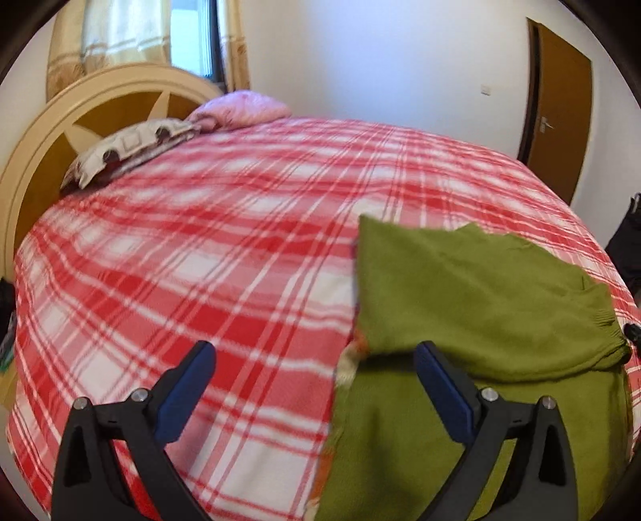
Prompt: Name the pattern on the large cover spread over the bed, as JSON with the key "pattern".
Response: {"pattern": "plaid"}

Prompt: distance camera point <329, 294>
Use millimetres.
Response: 222 mm

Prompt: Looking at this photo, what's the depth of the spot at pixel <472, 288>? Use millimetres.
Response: 201 mm

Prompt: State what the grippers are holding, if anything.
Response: nothing visible

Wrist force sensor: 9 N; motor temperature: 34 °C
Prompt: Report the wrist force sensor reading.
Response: 9 N

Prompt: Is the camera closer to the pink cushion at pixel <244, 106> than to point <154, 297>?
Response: Nope

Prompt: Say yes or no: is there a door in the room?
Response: Yes, there is a brown door in the room.

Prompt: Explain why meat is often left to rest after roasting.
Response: Resting helps the meat hold on to its juices when it is cut.

